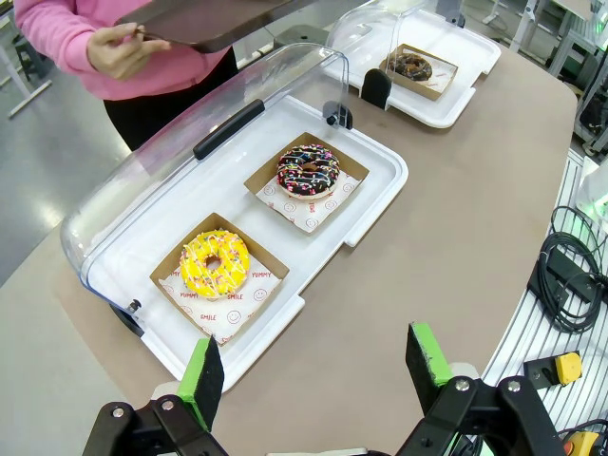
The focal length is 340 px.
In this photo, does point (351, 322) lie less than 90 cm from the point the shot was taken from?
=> yes
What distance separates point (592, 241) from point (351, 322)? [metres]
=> 0.701 m
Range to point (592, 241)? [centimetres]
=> 64.3 cm
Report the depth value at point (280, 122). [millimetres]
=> 597 mm
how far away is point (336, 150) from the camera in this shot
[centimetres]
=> 52.5 cm
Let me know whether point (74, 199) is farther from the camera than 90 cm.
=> yes
